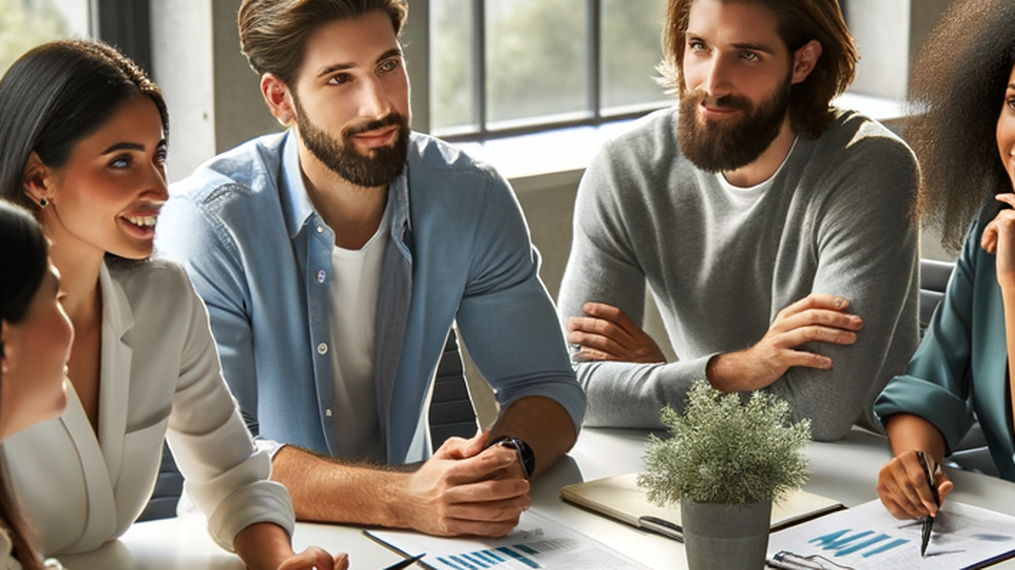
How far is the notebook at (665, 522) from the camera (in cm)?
259.8
